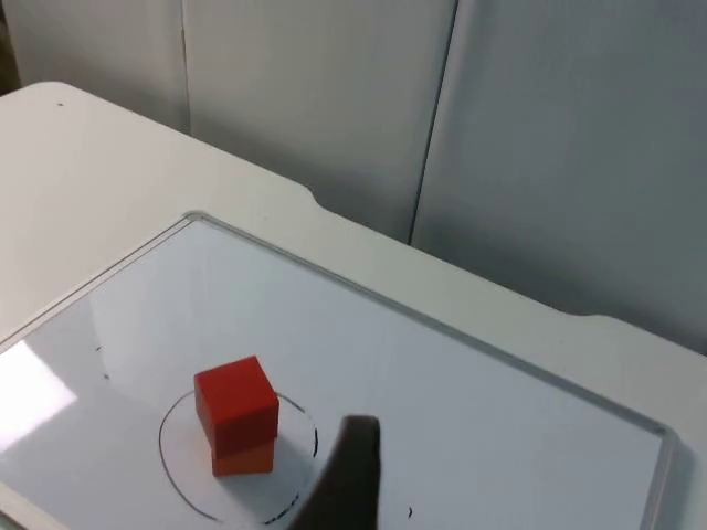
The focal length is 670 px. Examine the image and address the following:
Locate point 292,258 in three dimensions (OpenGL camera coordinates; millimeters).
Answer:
(-70, 29, -776)

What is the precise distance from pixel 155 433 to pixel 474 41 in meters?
0.509

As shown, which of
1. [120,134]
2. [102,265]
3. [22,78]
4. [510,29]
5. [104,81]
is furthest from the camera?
[22,78]

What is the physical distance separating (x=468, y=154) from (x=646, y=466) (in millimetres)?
391

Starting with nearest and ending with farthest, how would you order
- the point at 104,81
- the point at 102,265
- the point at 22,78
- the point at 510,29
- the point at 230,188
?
the point at 510,29 → the point at 102,265 → the point at 230,188 → the point at 104,81 → the point at 22,78

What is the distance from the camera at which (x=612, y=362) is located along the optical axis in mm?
720

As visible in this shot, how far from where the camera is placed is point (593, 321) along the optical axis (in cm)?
76.6

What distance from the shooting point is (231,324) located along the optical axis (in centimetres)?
68.5

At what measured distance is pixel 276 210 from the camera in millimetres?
862

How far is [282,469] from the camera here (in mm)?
561

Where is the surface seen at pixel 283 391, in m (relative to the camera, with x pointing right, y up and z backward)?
(-0.064, -0.100, -0.625)

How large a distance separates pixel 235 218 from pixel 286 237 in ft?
0.236

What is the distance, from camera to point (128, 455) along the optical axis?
1.832ft

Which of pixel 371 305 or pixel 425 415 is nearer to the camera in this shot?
pixel 425 415

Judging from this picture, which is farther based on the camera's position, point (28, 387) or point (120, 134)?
point (120, 134)

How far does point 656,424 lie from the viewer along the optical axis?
2.137 feet

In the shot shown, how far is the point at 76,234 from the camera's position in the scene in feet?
2.555

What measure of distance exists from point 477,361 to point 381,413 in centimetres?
12.7

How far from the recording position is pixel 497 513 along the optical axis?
0.557 m

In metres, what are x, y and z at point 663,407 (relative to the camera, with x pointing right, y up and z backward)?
(0.310, -0.124, -0.679)

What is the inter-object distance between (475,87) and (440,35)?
2.67 inches

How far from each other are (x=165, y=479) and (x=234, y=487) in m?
0.056

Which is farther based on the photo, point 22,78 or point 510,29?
point 22,78
